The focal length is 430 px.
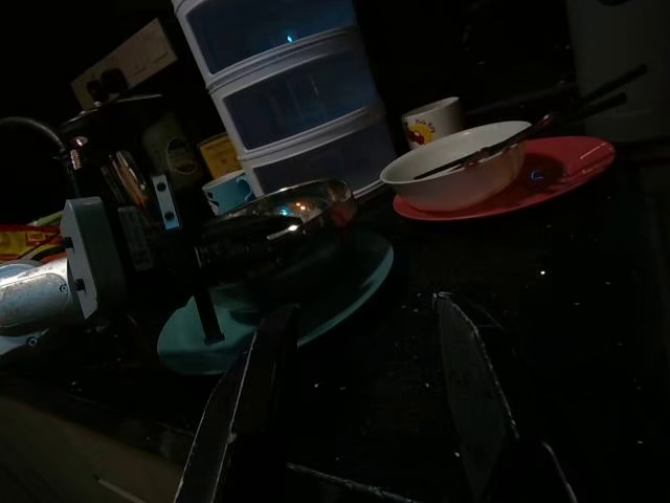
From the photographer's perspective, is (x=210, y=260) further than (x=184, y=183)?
No

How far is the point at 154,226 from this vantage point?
251 mm

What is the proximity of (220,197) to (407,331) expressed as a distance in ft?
1.752

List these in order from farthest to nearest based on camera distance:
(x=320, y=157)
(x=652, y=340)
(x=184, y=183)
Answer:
(x=184, y=183)
(x=320, y=157)
(x=652, y=340)

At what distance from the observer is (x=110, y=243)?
0.224m

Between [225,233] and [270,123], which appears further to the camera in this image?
[270,123]

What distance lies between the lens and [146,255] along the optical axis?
24.2 centimetres

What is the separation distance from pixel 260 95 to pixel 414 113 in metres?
0.225

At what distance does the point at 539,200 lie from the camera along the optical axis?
345mm

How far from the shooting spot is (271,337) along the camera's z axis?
0.086 meters

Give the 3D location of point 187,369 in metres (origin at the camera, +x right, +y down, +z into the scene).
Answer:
(-0.101, 0.088, 0.288)

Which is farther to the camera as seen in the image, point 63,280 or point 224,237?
point 224,237

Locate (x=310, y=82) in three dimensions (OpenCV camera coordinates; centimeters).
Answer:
(-3.1, -20.4, 54.3)

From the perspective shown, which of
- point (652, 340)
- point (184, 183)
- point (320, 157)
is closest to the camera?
point (652, 340)

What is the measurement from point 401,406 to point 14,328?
0.708ft

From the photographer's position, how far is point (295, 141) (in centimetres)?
53.8

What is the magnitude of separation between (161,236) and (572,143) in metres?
0.401

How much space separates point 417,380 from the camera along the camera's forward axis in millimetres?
220

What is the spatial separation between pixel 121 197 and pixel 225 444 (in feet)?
2.533

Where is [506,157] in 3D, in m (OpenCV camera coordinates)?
(0.150, -0.073, 0.368)

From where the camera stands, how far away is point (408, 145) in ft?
2.048

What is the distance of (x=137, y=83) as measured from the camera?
3.072 feet

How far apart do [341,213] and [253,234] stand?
0.072 metres
